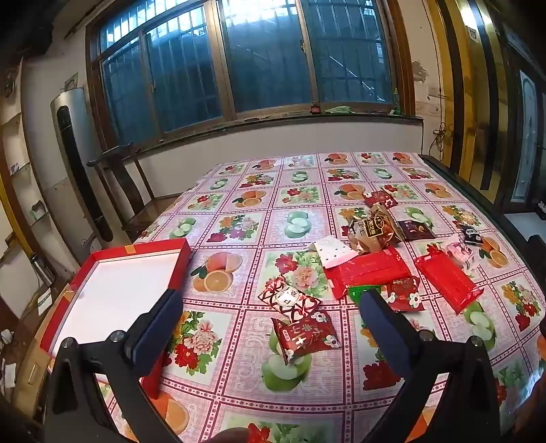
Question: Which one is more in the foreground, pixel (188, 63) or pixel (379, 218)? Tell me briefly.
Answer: The nearer one is pixel (379, 218).

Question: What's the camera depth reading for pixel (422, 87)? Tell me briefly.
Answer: I'd say 36.4 inches.

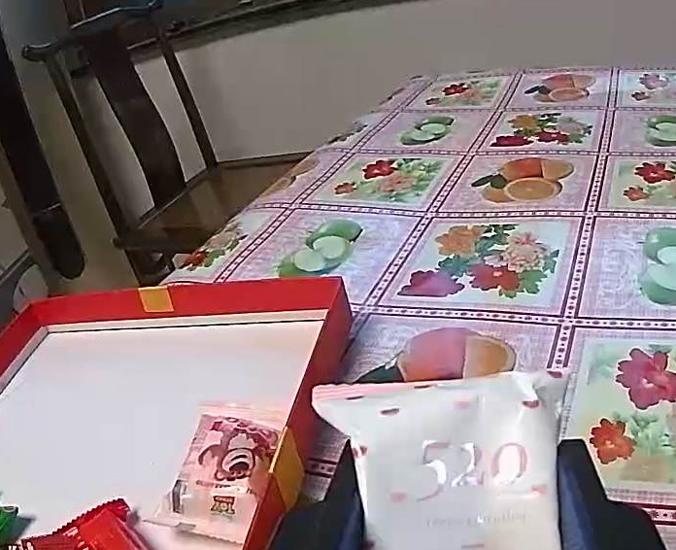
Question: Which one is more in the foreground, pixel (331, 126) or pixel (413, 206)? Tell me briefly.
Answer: The nearer one is pixel (413, 206).

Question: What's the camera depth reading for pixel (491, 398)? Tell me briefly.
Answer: I'd say 4.3 inches.

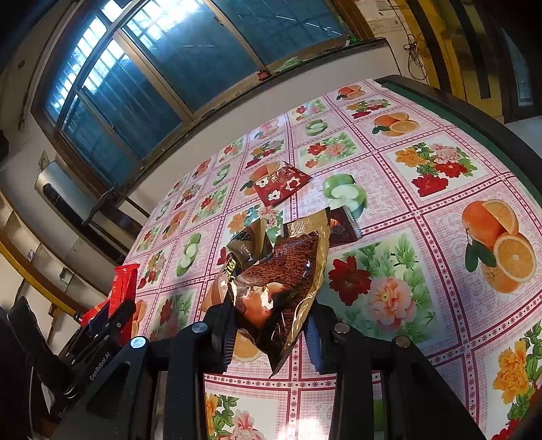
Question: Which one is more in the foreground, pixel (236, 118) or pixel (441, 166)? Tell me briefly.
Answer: The nearer one is pixel (441, 166).

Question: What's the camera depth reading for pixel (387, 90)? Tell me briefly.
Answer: I'd say 13.4 inches.

